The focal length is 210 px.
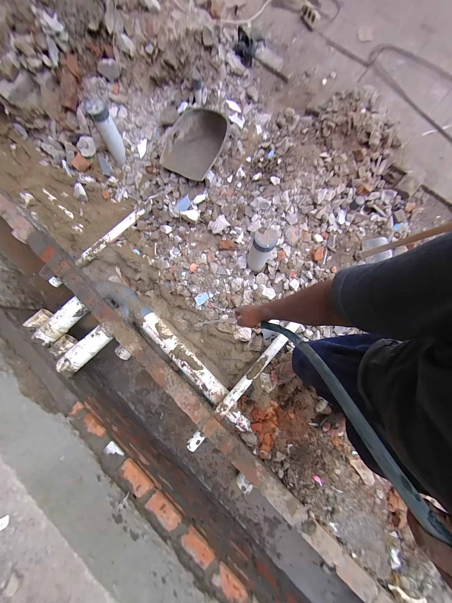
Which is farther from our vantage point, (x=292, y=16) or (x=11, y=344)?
(x=292, y=16)

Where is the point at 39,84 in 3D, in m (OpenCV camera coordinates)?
(-1.235, -1.440, 1.503)

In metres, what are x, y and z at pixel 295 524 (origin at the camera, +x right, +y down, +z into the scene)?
(0.345, 1.095, 0.997)

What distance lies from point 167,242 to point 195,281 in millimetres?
375

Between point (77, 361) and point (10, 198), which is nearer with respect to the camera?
point (77, 361)

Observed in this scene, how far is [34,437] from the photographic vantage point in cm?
89.4

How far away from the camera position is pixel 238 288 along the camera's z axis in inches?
51.62

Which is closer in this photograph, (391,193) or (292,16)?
(391,193)

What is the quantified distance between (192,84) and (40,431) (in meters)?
2.156

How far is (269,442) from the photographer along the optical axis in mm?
1163

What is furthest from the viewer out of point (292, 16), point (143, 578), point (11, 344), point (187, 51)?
point (292, 16)

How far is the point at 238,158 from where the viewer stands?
1469 millimetres

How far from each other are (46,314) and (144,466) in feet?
3.533

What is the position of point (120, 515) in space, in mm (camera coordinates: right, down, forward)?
(-446, 912, 894)

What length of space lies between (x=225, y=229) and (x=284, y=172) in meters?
0.472

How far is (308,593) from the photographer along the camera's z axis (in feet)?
4.123

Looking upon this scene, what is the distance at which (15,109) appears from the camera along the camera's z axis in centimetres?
153.8

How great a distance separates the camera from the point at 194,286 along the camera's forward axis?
4.108 feet

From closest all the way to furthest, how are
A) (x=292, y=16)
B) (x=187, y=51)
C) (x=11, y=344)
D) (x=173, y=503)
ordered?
(x=173, y=503), (x=11, y=344), (x=187, y=51), (x=292, y=16)

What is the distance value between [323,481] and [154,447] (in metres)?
1.019

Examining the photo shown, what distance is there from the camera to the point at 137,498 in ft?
3.355

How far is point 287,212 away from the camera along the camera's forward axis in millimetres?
1256

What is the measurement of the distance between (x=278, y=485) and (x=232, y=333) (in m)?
0.812
